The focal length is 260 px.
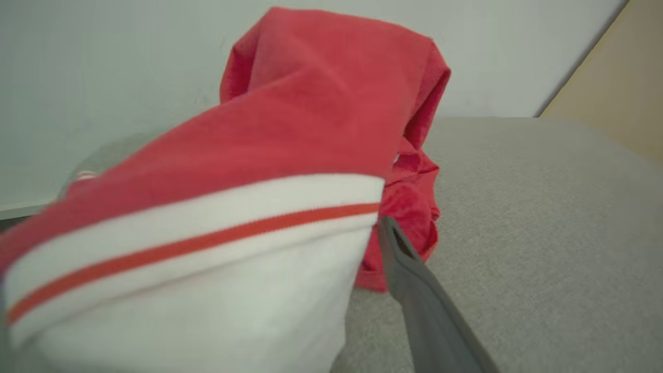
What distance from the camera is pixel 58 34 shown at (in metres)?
0.267
